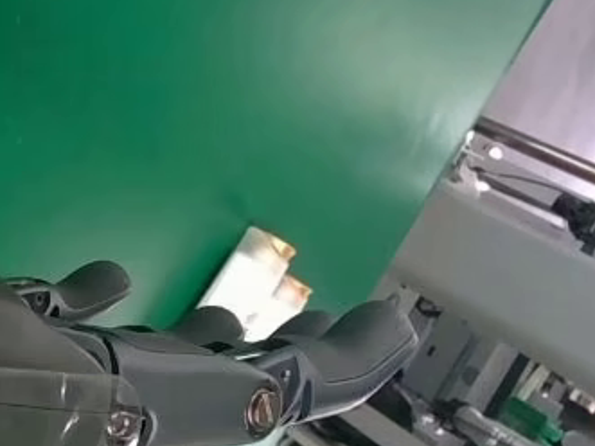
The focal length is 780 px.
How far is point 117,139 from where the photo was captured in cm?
35.1

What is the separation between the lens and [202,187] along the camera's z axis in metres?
0.42

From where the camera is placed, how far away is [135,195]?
37.9 cm

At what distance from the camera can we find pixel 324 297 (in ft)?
2.04

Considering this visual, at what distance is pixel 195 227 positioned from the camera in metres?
0.43

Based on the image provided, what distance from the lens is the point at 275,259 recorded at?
45.6 cm

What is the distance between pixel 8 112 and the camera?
29.4cm

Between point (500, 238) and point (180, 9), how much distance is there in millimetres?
937

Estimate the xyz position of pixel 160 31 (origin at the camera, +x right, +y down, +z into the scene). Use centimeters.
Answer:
(-6.2, -8.7, 34.2)

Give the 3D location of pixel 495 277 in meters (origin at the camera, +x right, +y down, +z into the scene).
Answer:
(0.293, 0.079, 1.200)

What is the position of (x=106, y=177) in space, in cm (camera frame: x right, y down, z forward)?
(-9.0, -2.2, 35.6)

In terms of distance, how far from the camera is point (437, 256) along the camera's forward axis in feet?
4.07

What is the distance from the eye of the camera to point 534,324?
1.17 m
